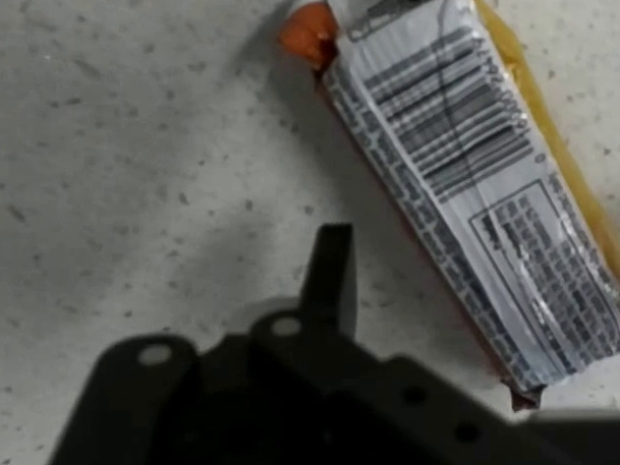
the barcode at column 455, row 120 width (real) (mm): 25
